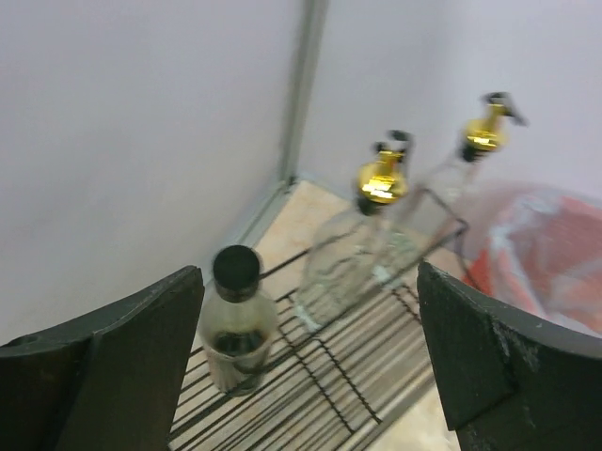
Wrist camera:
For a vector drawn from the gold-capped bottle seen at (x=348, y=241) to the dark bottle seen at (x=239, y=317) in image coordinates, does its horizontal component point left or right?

Left

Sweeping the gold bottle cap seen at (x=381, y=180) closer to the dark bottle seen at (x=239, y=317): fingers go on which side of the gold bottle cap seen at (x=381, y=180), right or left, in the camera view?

Right

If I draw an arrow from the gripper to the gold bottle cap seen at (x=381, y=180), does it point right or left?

Right

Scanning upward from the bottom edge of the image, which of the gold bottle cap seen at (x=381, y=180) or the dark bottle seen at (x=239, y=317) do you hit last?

The gold bottle cap

